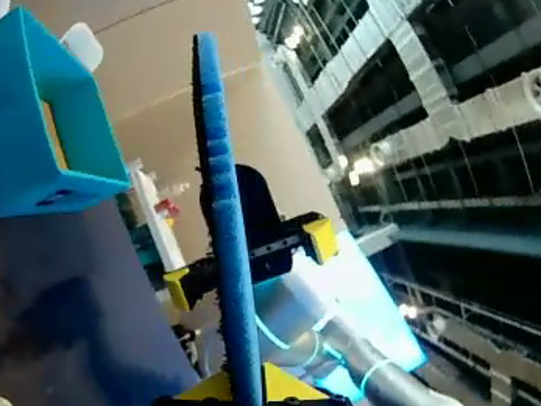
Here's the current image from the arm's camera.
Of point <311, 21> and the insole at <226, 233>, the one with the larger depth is point <311, 21>.
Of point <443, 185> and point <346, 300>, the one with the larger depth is point <443, 185>.
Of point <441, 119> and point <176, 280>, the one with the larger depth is point <441, 119>.
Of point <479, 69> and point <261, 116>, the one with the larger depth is point <479, 69>.
